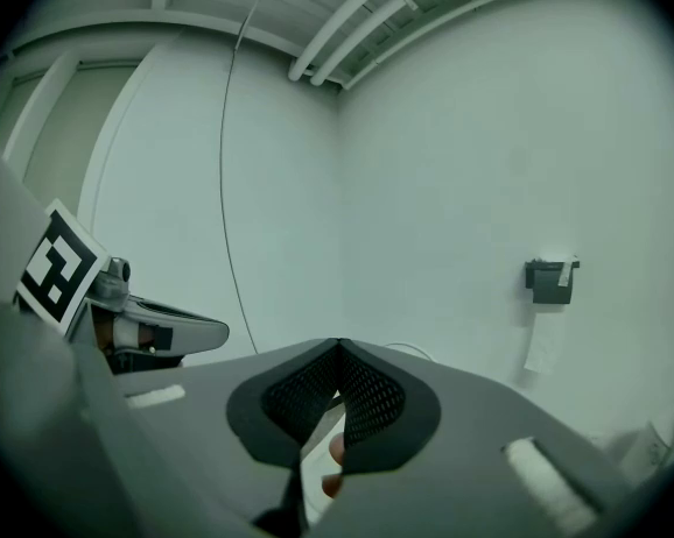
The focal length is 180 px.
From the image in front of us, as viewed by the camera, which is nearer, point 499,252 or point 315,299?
point 499,252

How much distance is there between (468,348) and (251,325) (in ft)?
3.342

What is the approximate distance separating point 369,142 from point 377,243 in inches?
25.94

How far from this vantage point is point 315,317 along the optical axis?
1.077m

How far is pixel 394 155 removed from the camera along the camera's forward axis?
0.820 meters

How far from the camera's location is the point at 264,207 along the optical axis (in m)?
0.874

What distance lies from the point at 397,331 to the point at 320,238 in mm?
705

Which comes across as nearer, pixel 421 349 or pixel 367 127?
pixel 421 349

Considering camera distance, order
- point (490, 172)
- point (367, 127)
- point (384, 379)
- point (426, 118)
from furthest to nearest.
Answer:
1. point (367, 127)
2. point (426, 118)
3. point (490, 172)
4. point (384, 379)

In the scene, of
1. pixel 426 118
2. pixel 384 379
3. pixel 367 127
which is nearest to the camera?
pixel 384 379

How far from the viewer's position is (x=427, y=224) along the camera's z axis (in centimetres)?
72.9

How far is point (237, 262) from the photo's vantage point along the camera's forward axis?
81.1cm

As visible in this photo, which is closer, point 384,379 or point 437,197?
point 384,379

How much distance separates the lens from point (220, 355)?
0.754m

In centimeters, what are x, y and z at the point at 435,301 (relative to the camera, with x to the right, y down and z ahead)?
(43.9, 14.8, 72.2)

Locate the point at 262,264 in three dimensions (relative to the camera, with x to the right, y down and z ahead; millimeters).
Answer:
(-387, -19, 885)

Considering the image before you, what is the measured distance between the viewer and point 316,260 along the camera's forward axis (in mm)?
1073

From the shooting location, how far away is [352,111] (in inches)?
40.35

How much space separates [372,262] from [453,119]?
0.846 metres

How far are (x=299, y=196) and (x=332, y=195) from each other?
0.256 meters

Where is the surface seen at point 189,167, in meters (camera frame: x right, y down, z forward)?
(-0.729, -0.486, 0.637)

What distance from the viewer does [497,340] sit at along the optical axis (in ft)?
1.675

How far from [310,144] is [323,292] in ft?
3.245
